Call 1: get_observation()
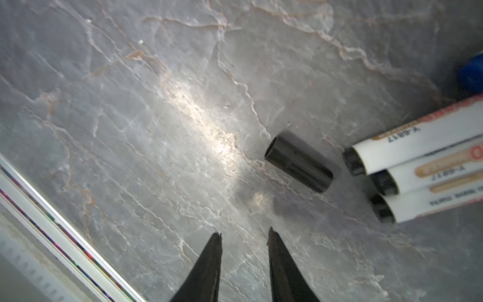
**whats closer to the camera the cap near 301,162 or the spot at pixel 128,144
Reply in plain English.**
Looking at the cap near 301,162 and the spot at pixel 128,144, what sits nearer the lens is the cap near 301,162.

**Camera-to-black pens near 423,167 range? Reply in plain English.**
The range from the camera to the black pens near 423,167 is 2.9 inches.

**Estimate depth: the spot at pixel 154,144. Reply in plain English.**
The spot at pixel 154,144 sits 4.4 inches from the camera.

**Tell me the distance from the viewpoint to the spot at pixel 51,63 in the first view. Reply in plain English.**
The distance between the lens and the spot at pixel 51,63 in the first view is 4.3 inches.

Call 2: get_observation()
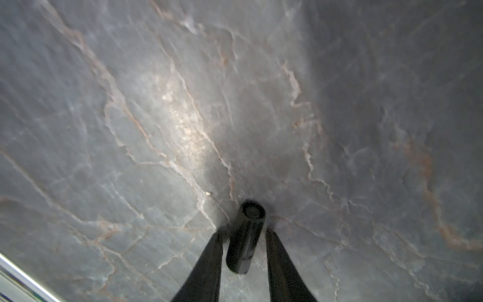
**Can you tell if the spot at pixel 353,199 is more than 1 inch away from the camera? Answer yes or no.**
yes

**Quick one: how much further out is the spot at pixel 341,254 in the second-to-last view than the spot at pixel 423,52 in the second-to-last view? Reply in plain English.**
Relative to the spot at pixel 423,52 in the second-to-last view, the spot at pixel 341,254 in the second-to-last view is further back by 1.4 inches.

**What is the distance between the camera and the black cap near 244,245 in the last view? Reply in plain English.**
The camera is separated from the black cap near 244,245 in the last view by 3.5 inches.

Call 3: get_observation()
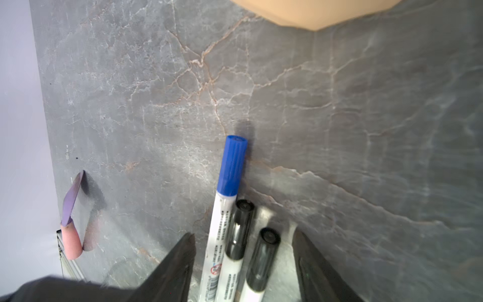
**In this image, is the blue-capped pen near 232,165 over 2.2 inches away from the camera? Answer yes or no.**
yes

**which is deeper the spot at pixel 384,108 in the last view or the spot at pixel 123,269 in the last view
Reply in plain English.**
Measured from the camera, the farther of the spot at pixel 384,108 in the last view and the spot at pixel 123,269 in the last view is the spot at pixel 123,269 in the last view.

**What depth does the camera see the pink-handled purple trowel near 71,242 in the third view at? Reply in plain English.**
The photo places the pink-handled purple trowel near 71,242 in the third view at a depth of 13.2 inches.

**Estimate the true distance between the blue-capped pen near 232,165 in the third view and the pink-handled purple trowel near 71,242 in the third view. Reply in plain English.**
The distance separating the blue-capped pen near 232,165 in the third view and the pink-handled purple trowel near 71,242 in the third view is roughly 17.4 inches.

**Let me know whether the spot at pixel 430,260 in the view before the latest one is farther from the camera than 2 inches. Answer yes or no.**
yes

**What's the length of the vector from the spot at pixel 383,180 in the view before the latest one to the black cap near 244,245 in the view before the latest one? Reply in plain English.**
A string stretched from the spot at pixel 383,180 in the view before the latest one to the black cap near 244,245 in the view before the latest one would measure 2.9 inches.

